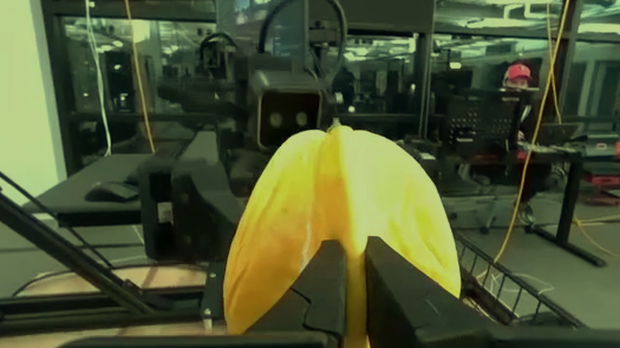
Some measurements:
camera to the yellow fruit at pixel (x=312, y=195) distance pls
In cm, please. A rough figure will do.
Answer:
Roughly 12 cm.
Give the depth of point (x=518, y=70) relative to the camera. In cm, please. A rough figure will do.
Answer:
Roughly 343 cm.
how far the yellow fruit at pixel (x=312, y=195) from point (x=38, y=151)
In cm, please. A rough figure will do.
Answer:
Roughly 379 cm.
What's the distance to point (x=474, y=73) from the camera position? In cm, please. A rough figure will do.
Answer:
Roughly 358 cm.
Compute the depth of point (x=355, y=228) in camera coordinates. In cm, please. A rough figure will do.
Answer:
Roughly 10 cm.
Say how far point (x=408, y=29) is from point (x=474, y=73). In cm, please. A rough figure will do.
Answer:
Roughly 76 cm.
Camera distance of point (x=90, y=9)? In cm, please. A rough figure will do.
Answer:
Roughly 317 cm.
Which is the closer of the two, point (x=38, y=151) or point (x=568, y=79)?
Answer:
Point (x=38, y=151).
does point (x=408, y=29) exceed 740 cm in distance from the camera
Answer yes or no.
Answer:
No.
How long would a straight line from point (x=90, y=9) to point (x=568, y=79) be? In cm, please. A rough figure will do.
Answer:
Roughly 452 cm.
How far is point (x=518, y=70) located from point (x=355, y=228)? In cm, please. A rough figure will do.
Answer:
Roughly 393 cm.
